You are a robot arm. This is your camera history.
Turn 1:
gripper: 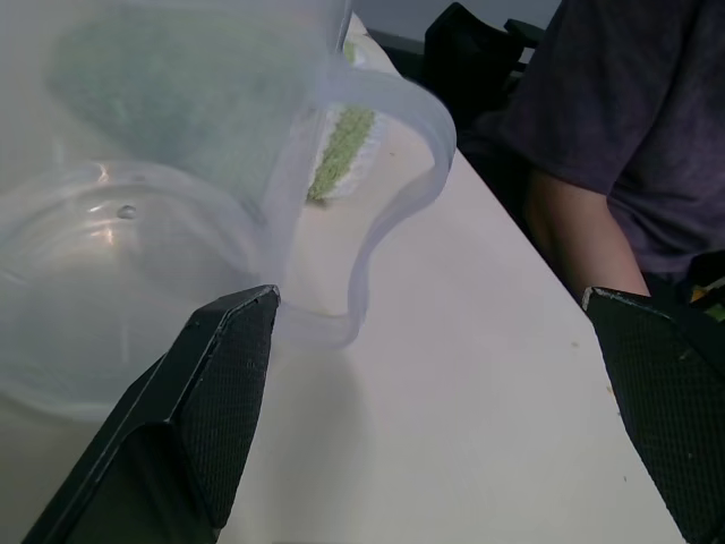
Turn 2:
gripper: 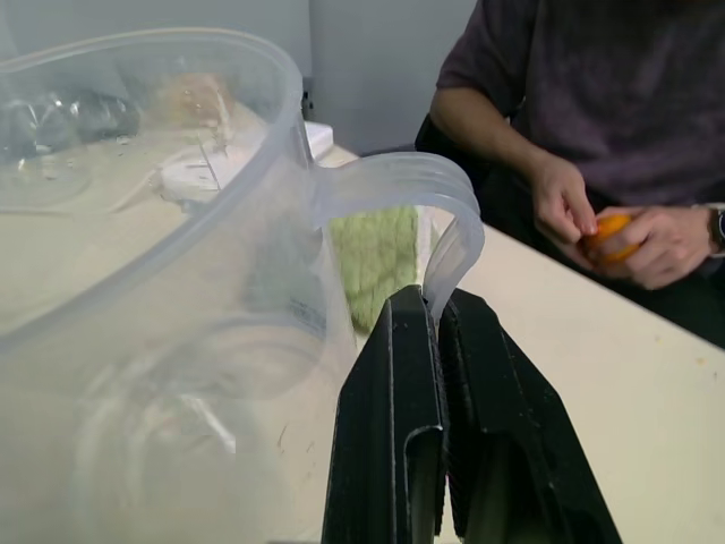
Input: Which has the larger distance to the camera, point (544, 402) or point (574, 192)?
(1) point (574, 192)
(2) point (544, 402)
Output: 1
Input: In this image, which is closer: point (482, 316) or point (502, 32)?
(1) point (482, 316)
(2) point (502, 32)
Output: 1
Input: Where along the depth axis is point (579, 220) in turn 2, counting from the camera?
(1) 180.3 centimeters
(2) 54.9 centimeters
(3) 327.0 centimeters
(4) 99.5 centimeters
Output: 2
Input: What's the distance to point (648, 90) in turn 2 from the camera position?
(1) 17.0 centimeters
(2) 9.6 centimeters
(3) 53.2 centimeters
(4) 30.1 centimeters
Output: 3
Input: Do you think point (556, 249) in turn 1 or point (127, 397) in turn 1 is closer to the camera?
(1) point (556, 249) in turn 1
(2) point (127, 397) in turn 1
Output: 2
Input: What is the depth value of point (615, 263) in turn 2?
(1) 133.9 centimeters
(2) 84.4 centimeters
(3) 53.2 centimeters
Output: 3
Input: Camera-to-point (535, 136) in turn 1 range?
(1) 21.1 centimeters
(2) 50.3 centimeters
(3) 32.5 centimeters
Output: 2
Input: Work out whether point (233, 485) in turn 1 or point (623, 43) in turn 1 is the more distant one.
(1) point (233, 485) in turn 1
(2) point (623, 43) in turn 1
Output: 2
